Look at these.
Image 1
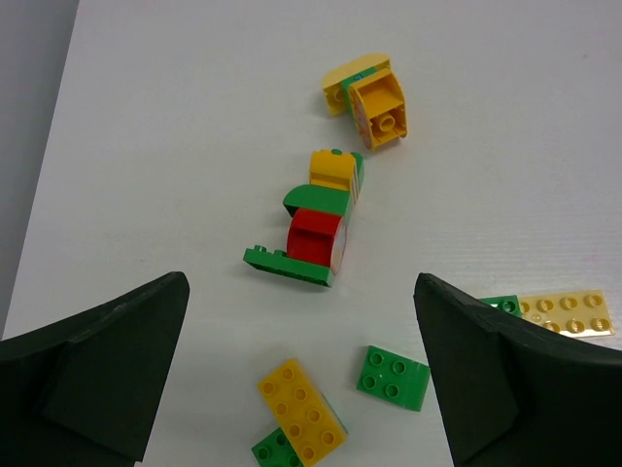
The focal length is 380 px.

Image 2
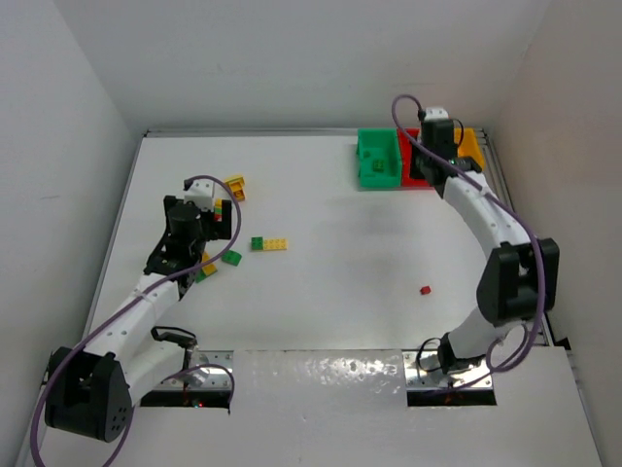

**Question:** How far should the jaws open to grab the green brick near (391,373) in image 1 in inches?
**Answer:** 1.3

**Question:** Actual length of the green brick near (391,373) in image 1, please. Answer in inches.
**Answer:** 1.8

